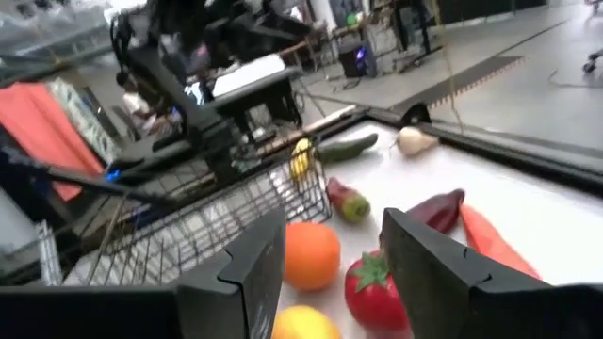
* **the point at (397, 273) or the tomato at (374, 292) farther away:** the tomato at (374, 292)
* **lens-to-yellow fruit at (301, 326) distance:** 0.25 m
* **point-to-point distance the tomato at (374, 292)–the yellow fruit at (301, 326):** 0.07 m
